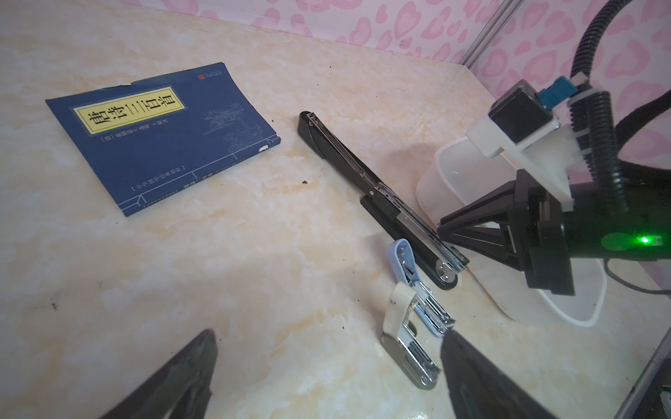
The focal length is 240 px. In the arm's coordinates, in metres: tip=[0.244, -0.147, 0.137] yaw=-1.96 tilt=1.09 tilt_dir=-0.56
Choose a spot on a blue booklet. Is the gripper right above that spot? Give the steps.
Blue booklet: at (161, 131)
Where the gripper would land: (274, 363)
Gap right in the image ≈ -0.147 m
Gap up in the image ≈ 0.198 m
Image right, in the arm's axes = (cos(yaw), sin(yaw)) = (cos(-1.96), sin(-1.96)) = (-0.379, -0.925)
Image up, in the arm's axes = (-sin(yaw), cos(yaw)) = (0.925, -0.379)
Move = gap right × image right + gap up × image up = -0.147 × (-0.379, -0.925) + 0.198 × (0.925, -0.379) = (0.239, 0.061) m
New position = tip + move = (0.244, -0.147) + (0.239, 0.061) = (0.483, -0.086) m
Distance to move = √(0.239² + 0.061²) = 0.247 m
Lined up (within 0.02 m)? 0.247 ≥ 0.02, so no
